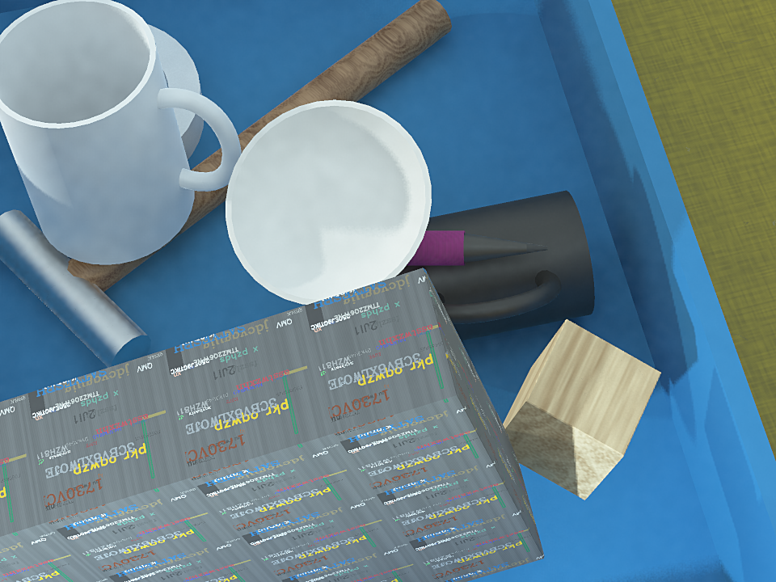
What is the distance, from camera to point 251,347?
83.1 centimetres

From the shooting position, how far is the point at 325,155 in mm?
1065

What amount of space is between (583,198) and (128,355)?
0.872ft

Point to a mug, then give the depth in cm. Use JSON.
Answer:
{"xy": [111, 157], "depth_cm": 105.2}

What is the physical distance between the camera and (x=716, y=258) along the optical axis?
1.15 metres

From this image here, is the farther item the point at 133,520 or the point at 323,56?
the point at 323,56

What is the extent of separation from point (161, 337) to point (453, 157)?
195mm

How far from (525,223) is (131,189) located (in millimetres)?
202

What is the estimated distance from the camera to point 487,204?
1.17 meters

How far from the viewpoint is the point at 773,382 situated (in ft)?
3.64

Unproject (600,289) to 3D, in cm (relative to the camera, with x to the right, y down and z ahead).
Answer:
(11.4, -0.1, 113.8)

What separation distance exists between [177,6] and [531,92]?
0.22m

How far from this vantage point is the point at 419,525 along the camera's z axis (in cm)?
90.3

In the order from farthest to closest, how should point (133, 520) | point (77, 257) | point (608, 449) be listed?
point (77, 257), point (608, 449), point (133, 520)

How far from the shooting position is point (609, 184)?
3.720 ft

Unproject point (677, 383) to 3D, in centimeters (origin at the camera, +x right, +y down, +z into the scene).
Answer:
(14.6, 4.7, 106.6)

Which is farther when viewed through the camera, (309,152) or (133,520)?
(309,152)

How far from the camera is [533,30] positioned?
1.23m
